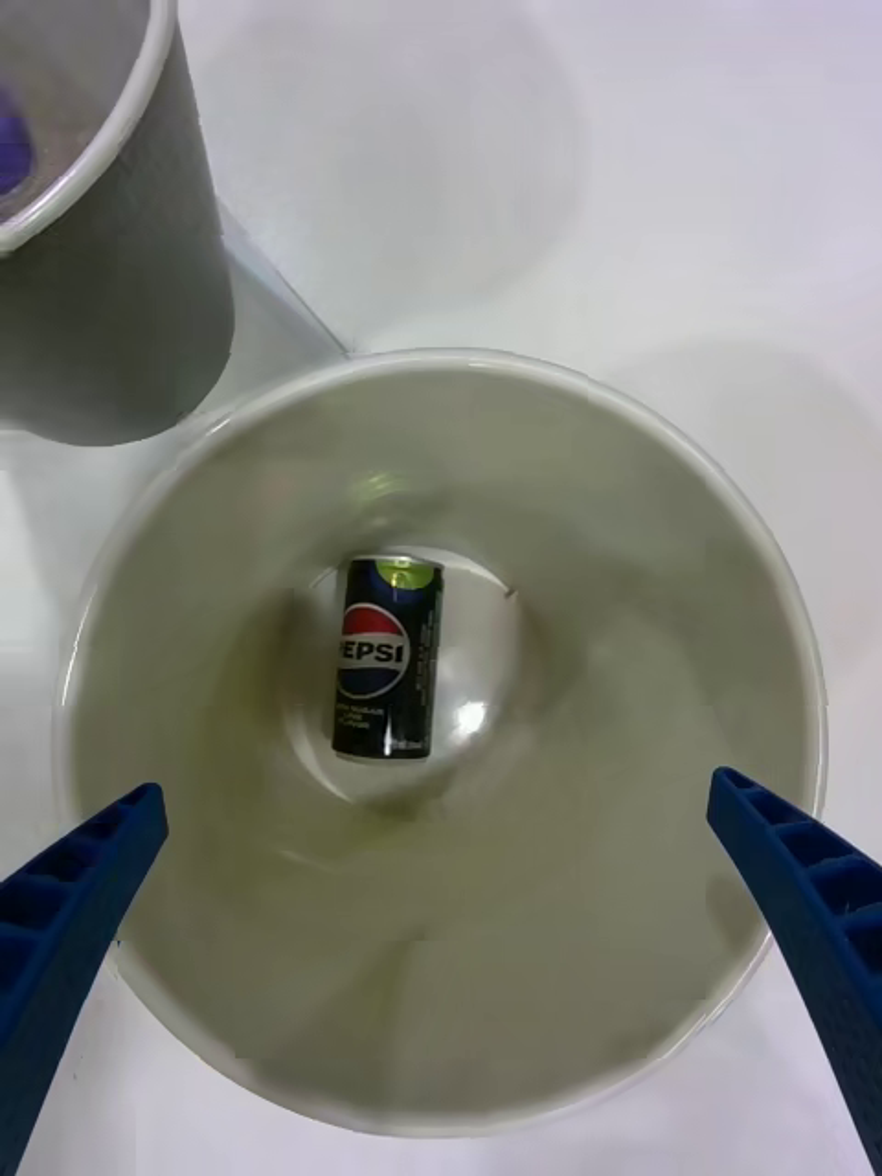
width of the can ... 5.0 cm
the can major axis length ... 10.0 cm
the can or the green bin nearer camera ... the green bin
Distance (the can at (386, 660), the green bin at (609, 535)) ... 13.5 cm
